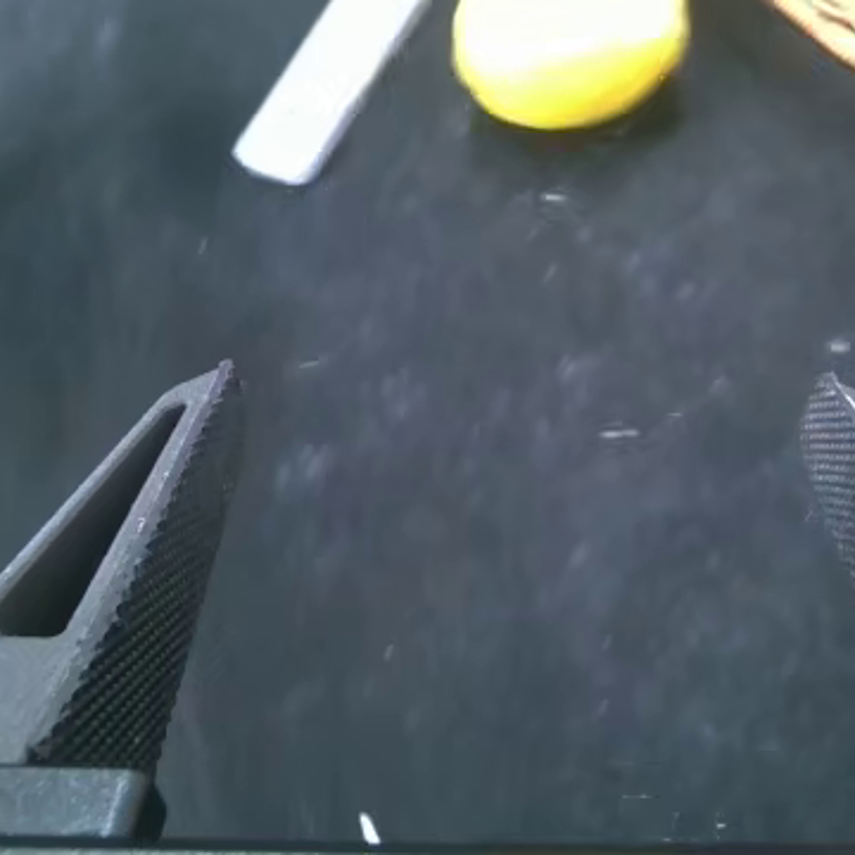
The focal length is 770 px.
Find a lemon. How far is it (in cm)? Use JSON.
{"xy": [561, 60], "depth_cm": 27.0}
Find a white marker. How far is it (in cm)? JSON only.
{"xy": [305, 117], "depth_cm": 34.4}
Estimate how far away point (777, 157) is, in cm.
27.4
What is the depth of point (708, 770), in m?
0.214
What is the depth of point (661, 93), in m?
0.299
